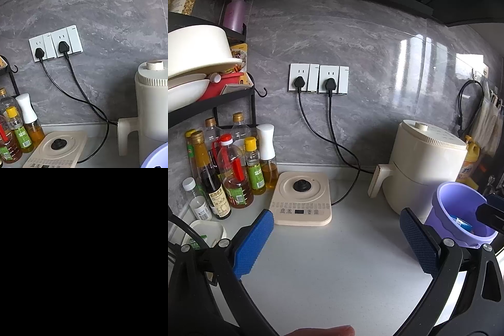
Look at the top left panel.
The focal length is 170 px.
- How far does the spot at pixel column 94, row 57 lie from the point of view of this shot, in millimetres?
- 509 mm
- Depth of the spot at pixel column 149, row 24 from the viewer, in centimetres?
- 42.9 cm
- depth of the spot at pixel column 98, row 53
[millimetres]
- 503 mm
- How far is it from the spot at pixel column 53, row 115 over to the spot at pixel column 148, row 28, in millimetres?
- 451 mm
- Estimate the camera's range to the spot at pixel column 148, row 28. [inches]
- 17.1 in
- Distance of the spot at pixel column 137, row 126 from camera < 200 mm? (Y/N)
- N
